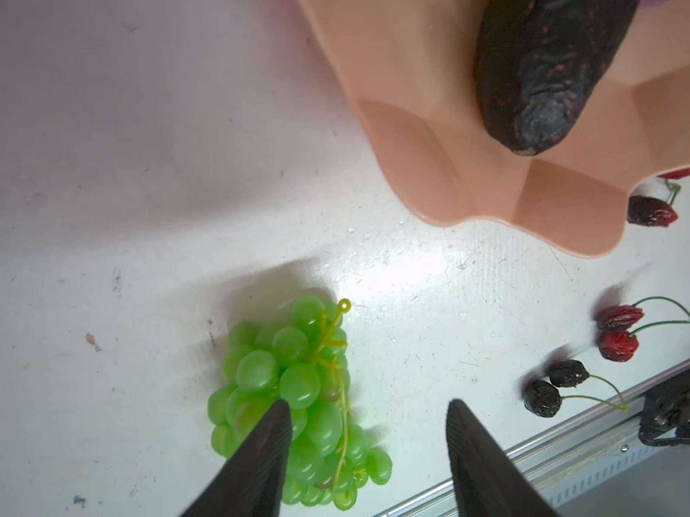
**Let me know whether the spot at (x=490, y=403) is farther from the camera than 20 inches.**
No.

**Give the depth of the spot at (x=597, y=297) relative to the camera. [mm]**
233 millimetres.

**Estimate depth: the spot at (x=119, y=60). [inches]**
5.0 inches.

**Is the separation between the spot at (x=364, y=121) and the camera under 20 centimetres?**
Yes.

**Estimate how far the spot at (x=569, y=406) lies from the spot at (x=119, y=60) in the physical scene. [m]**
0.414 metres.

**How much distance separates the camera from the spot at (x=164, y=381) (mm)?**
178 millimetres.

